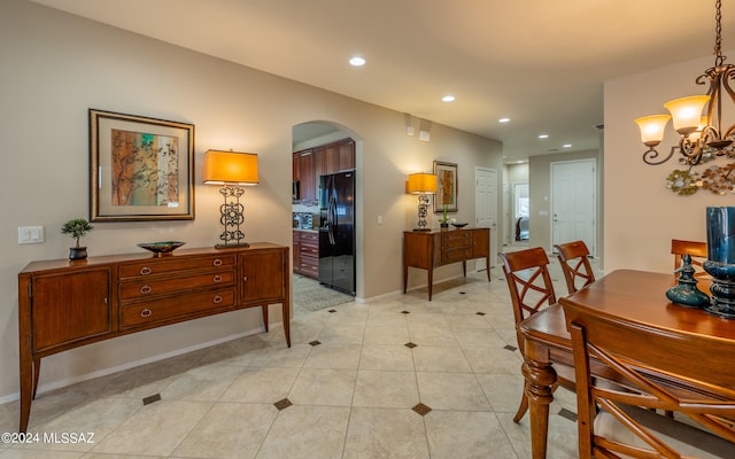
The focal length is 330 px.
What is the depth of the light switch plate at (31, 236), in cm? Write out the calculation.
Opposite edges: (18, 235), (44, 235)
Real size ≈ 17.5 cm
Apparent size = 44 - 18 = 26 px
Distance = focal length × real size / apparent size = 330 × 17.5 / 26 = 222.1 cm
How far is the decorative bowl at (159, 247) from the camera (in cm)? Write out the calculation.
Opposite edges: (138, 246), (185, 242)
Real size ≈ 35.3 cm
Apparent size = √((185 - 138)² + (246 - 242)²) = 47 px
Distance = focal length × real size / apparent size = 330 × 35.3 / 47 = 247.9 cm
